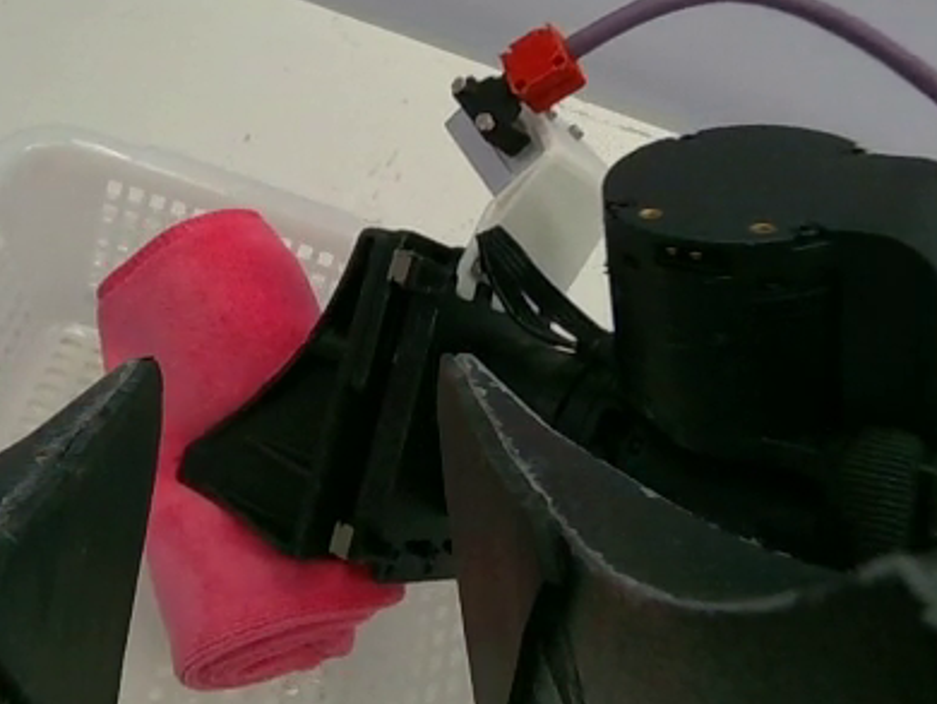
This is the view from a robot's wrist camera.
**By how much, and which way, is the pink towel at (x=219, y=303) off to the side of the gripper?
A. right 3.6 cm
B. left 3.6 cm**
B.

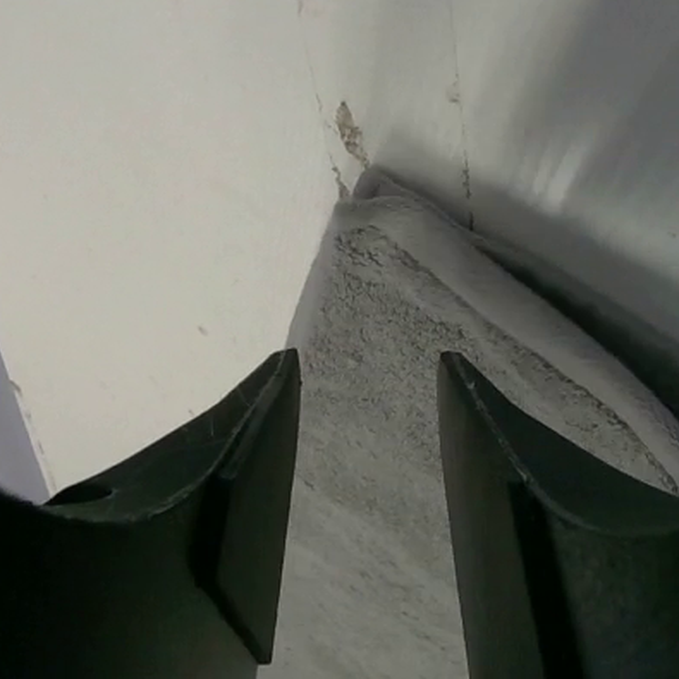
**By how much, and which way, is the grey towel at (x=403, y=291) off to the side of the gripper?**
Right 1.0 cm

